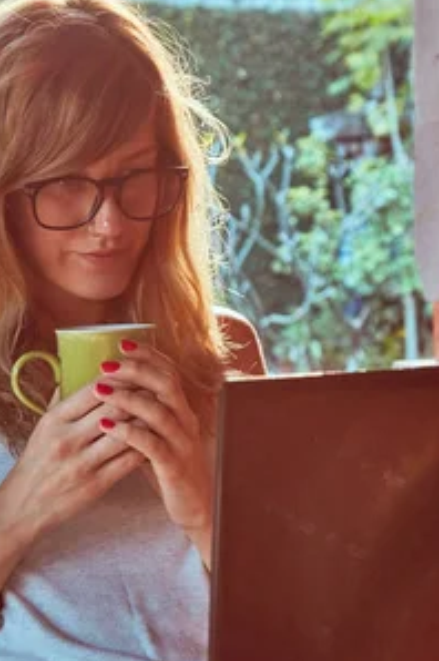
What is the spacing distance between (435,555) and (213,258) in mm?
768

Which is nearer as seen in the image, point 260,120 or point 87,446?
point 87,446

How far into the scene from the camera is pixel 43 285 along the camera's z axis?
1.69 meters

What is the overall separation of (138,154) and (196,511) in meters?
0.40

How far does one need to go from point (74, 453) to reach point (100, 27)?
533 mm

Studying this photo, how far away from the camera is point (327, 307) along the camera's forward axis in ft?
21.7

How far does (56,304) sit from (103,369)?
1.31 feet

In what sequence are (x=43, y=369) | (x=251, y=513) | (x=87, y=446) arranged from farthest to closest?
(x=43, y=369) > (x=87, y=446) > (x=251, y=513)

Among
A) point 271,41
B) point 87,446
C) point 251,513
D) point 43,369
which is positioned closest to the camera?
point 251,513

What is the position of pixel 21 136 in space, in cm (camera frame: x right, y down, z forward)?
(-20, -20, 159)

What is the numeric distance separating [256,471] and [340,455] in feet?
0.23

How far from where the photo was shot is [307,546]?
3.80ft

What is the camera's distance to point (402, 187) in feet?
21.3

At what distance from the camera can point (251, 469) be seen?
3.66 feet

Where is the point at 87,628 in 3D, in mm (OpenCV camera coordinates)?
(-130, 294, 1507)

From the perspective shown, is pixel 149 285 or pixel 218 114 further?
pixel 218 114

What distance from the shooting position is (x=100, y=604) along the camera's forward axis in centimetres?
152

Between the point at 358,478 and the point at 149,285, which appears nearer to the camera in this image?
the point at 358,478

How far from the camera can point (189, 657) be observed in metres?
1.55

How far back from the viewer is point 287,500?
3.73 ft

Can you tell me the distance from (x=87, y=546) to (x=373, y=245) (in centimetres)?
509

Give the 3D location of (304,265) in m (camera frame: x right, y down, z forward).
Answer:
(0.36, -0.28, 6.57)

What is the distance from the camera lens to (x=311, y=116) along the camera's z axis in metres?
6.46
